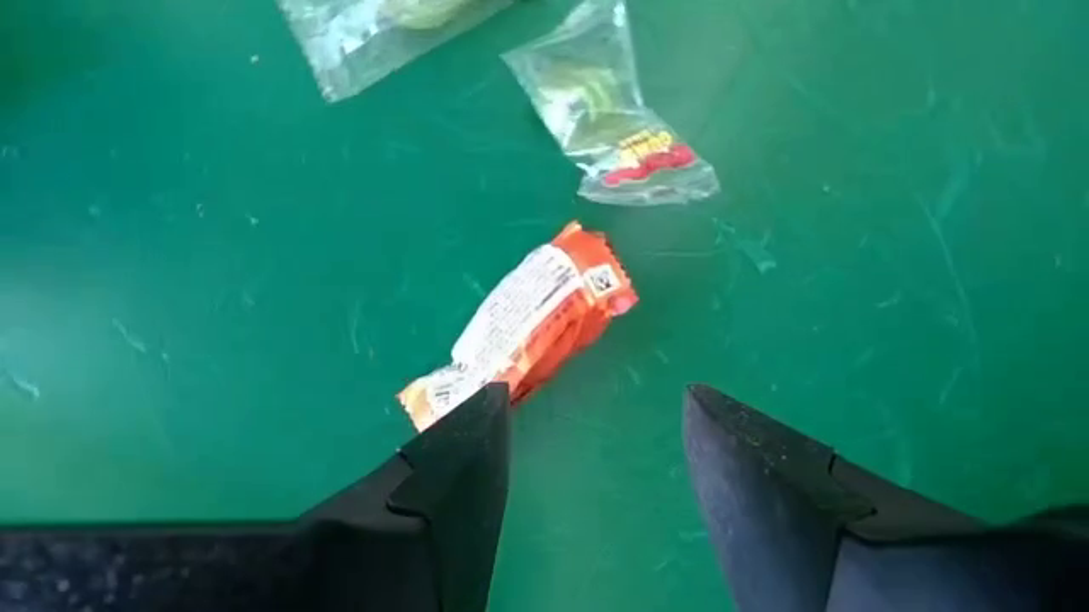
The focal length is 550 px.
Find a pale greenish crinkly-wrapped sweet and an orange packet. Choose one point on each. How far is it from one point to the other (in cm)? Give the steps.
Pale greenish crinkly-wrapped sweet: pixel (361, 36), depth ≈ 16.3 cm
Orange packet: pixel (553, 303), depth ≈ 16.4 cm
Difference in the image plane ≈ 9.8 cm
Depth difference = 16.4 - 16.3 = 0.1 cm
Straight-line distance = √(difference in the image plane² + depth difference²) = √(9.8² + 0.1²) = 9.8 cm
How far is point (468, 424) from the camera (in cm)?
8.5
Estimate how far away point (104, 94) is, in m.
0.169
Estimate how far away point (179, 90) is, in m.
0.169
